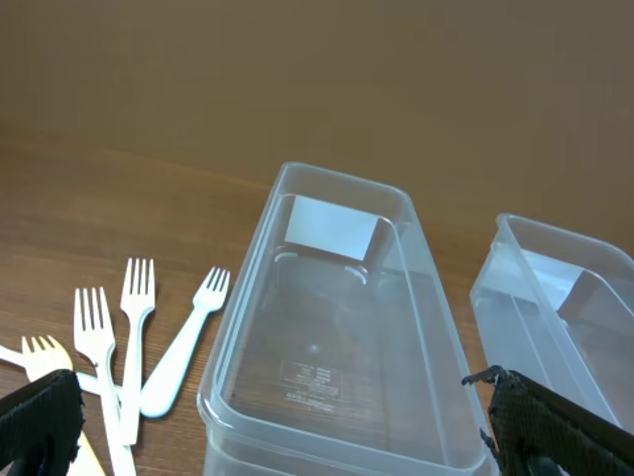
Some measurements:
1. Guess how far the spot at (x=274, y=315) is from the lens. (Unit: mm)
It's 378 mm away.
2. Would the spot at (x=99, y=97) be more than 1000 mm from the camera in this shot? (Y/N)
N
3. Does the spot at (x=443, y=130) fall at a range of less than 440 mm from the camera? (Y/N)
N
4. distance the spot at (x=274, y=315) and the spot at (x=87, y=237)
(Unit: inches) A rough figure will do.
It's about 8 in.
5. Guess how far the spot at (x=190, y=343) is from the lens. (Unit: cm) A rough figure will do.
32 cm, roughly.
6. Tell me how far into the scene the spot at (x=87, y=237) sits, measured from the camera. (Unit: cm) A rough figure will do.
About 41 cm from the camera.
